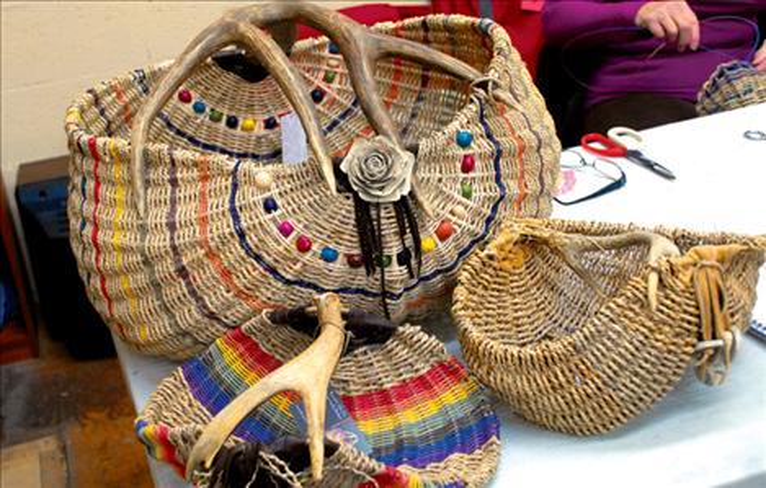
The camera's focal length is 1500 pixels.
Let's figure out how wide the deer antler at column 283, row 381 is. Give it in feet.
For the deer antler at column 283, row 381, the width is 0.3 feet.

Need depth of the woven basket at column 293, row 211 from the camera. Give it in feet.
In this image, the depth of the woven basket at column 293, row 211 is roughly 5.4 feet.

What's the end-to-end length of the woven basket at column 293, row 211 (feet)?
At its longest, the woven basket at column 293, row 211 measures roughly 1.8 feet.

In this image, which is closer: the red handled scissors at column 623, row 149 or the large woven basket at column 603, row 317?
Comparing how far the red handled scissors at column 623, row 149 and the large woven basket at column 603, row 317 are from the camera, the nearer is the large woven basket.

